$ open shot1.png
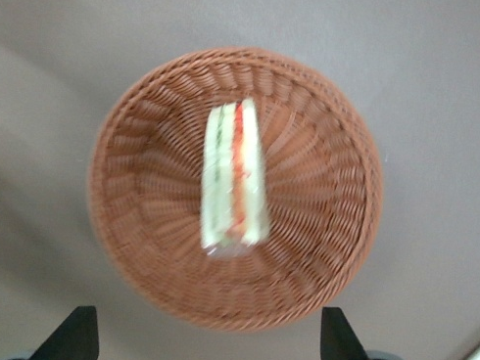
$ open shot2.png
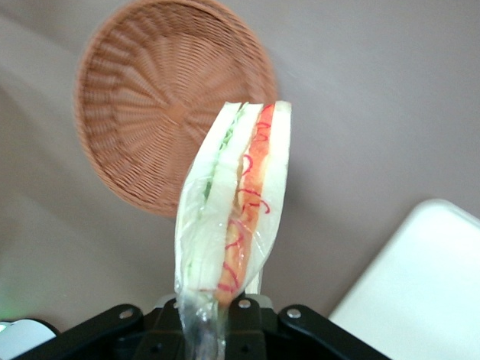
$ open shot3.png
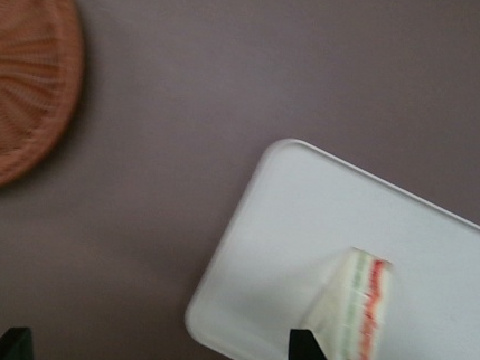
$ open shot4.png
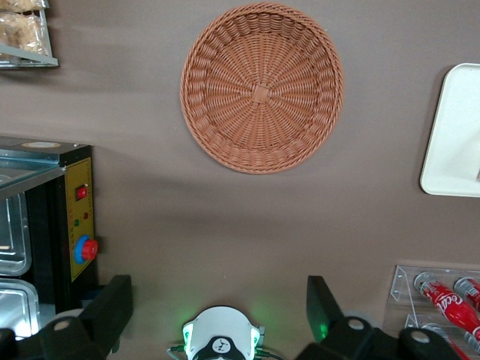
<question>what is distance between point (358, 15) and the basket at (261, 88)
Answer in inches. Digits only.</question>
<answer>8.8</answer>
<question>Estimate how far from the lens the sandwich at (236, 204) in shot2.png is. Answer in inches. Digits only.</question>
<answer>5.6</answer>
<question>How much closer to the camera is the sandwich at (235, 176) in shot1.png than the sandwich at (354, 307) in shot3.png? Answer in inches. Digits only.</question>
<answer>5.5</answer>
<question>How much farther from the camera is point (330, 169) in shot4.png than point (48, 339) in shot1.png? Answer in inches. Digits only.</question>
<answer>20.1</answer>
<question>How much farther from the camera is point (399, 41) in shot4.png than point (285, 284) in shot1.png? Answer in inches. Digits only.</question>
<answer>5.5</answer>
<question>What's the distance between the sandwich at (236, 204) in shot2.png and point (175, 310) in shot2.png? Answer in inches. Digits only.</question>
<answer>2.1</answer>
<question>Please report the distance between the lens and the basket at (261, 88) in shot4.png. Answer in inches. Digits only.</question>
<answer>22.6</answer>
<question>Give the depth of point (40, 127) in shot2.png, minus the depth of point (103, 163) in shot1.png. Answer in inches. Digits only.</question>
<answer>4.9</answer>
